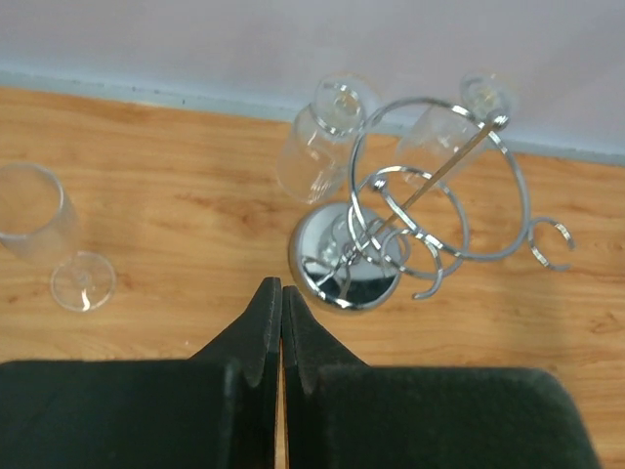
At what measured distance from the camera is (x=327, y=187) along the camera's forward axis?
0.394m

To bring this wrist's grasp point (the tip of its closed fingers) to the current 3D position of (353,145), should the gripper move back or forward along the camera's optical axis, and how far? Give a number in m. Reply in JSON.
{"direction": "forward", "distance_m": 0.180}

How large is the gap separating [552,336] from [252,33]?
558 millimetres

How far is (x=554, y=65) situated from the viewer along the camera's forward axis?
575 mm

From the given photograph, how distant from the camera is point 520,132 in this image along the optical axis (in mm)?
714

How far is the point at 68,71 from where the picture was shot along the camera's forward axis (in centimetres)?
53.0

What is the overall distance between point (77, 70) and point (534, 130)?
69.6 centimetres

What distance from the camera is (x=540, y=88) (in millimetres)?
618

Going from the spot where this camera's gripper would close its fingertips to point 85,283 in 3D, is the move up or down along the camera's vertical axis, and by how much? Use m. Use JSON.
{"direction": "down", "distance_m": 0.034}

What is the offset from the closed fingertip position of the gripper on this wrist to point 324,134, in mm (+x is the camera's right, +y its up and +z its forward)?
(20, 97, 178)

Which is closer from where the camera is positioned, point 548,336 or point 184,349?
point 184,349

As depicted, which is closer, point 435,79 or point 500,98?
point 500,98

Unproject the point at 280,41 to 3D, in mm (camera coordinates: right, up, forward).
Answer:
(-39, 233, 509)

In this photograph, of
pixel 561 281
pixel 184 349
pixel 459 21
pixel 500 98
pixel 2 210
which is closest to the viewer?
pixel 2 210

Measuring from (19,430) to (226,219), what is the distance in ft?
1.636

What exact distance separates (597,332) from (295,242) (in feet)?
1.491

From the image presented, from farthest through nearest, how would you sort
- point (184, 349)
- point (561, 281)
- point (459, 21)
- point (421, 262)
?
point (561, 281), point (421, 262), point (459, 21), point (184, 349)

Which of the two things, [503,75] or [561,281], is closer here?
[503,75]

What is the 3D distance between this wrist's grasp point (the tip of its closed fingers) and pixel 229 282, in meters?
0.356

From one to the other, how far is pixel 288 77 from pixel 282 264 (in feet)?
0.826

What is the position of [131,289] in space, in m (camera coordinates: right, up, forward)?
(-0.203, -0.062, 0.457)

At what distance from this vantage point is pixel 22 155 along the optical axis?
47.3 centimetres

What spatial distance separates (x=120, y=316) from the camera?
17.46 inches

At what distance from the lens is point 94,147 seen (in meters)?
0.502

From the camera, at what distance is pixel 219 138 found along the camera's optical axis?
0.558 m

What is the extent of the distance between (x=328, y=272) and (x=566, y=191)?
17.70 inches

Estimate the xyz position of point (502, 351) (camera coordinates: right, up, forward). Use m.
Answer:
(0.247, -0.152, 0.564)
